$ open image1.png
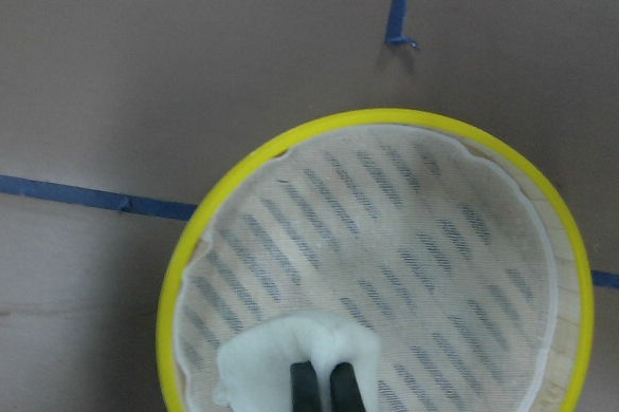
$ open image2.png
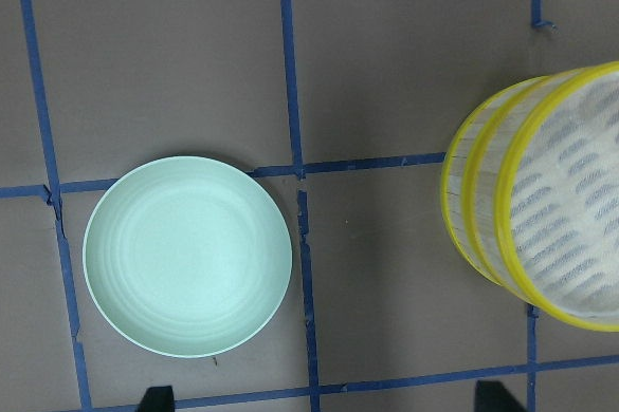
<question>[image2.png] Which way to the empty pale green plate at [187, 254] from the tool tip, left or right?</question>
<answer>Left.</answer>
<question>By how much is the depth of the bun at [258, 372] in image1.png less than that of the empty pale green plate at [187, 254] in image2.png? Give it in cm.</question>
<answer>32.1cm.</answer>
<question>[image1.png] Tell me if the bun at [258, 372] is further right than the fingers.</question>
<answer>Nope.</answer>
